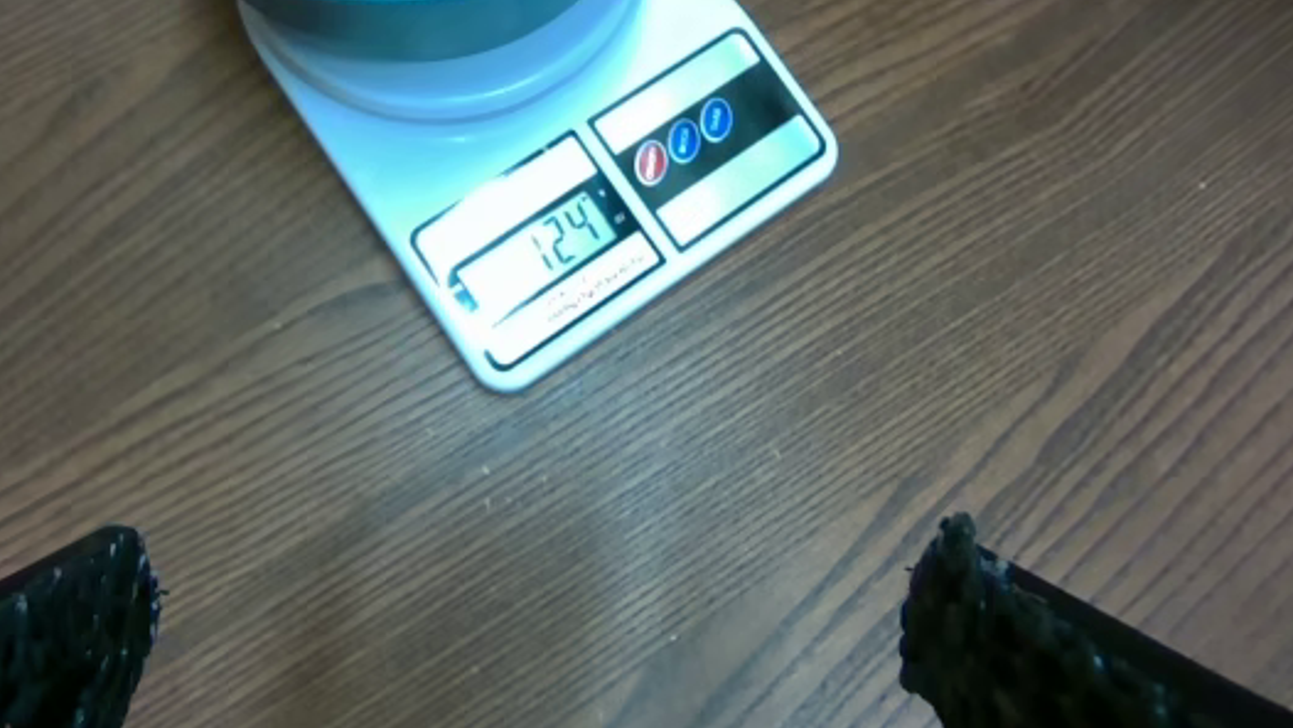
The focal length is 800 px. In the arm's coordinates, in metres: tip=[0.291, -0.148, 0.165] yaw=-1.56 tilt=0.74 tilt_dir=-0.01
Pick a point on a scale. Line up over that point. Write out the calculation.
Scale: pixel (561, 163)
Spot straight below the gripper: (532, 541)
Offset right in the picture: about 0.008 m
Offset up in the picture: about 0.123 m
Picture right, in the arm's axes = (cos(yaw), sin(yaw)) = (cos(-1.56), sin(-1.56)) = (0.011, -1.000)
Picture up, in the arm's axes = (-sin(yaw), cos(yaw)) = (1.000, 0.011)
Move = offset right * picture right + offset up * picture up = 0.008 * (0.011, -1.000) + 0.123 * (1.000, 0.011) = (0.123, -0.007) m
New position = tip + move = (0.291, -0.148) + (0.123, -0.007) = (0.414, -0.155) m
Distance to move = sqrt(0.123^2 + (-0.007)^2) = 0.123 m
Lined up before moving (within 0.02 m)? 0.123 >= 0.02, so no
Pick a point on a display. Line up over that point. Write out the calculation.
Display: pixel (561, 239)
Spot straight below the gripper: (532, 541)
Offset right in the picture: about 0.008 m
Offset up in the picture: about 0.097 m
Picture right, in the arm's axes = (cos(yaw), sin(yaw)) = (cos(-1.56), sin(-1.56)) = (0.011, -1.000)
Picture up, in the arm's axes = (-sin(yaw), cos(yaw)) = (1.000, 0.011)
Move = offset right * picture right + offset up * picture up = 0.008 * (0.011, -1.000) + 0.097 * (1.000, 0.011) = (0.097, -0.007) m
New position = tip + move = (0.291, -0.148) + (0.097, -0.007) = (0.388, -0.155) m
Distance to move = sqrt(0.097^2 + (-0.007)^2) = 0.097 m
Lined up before moving (within 0.02 m)? 0.097 >= 0.02, so no
